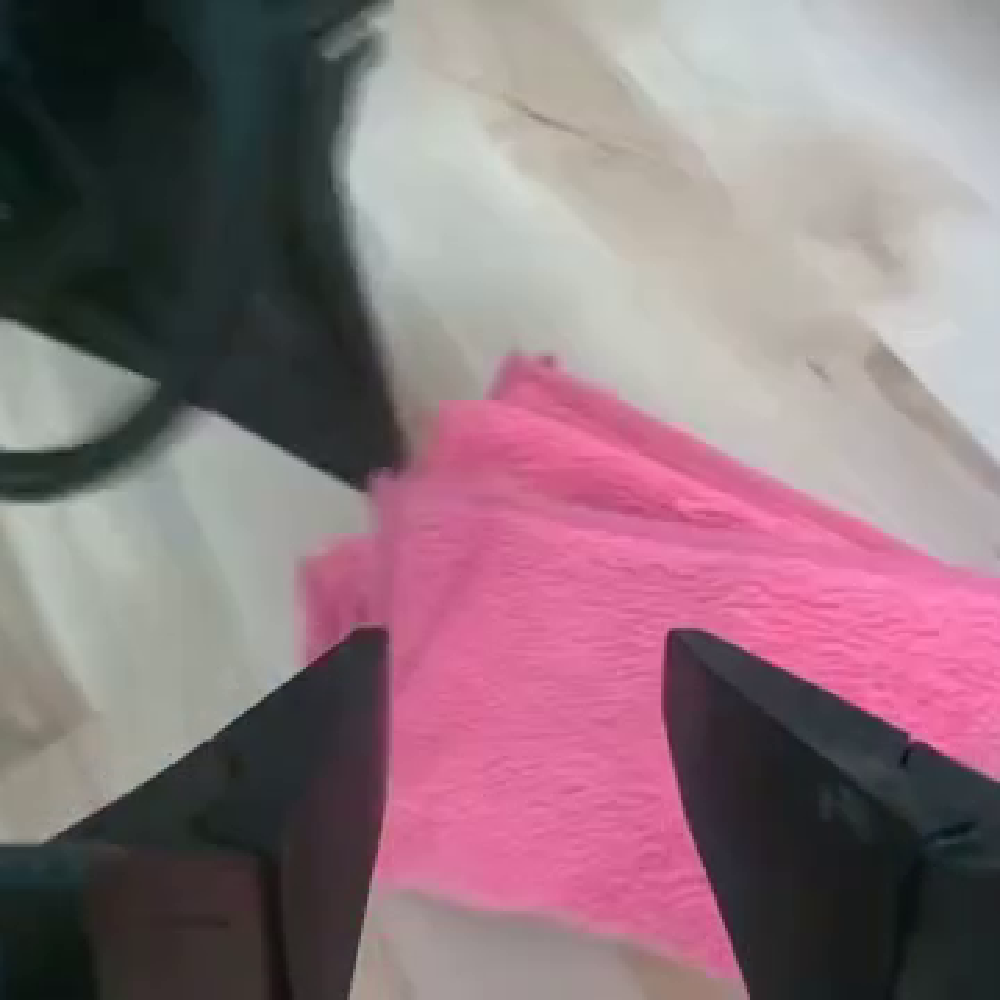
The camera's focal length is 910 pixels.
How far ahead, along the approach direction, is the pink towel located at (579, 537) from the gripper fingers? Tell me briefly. 0.076 m.
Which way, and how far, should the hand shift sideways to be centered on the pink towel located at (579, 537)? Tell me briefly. Around 0.018 m to the right.
